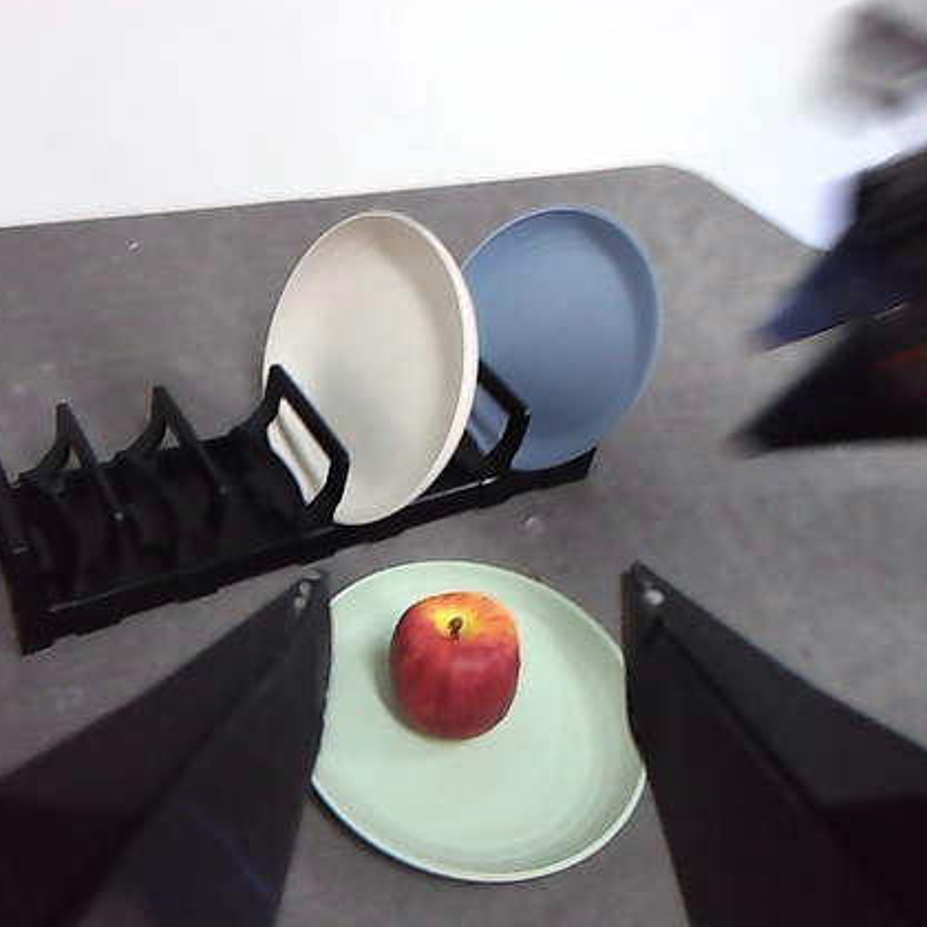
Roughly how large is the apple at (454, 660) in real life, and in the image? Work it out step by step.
True size ≈ 7.6 cm
Edge pixels: (454, 592), (454, 738)
Apparent size = 738 − 592 = 146 px
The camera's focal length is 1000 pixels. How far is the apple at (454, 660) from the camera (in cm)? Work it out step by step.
Depth = focal length × true size / apparent size = 1000 × 7.6 / 146 = 52.1 cm
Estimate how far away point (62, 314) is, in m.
0.782
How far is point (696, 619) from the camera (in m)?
0.114
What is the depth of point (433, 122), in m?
1.045
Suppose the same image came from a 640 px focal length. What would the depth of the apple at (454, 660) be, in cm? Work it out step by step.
Depth = focal length × true size / apparent size = 640 × 7.6 / 146 = 33.3 cm
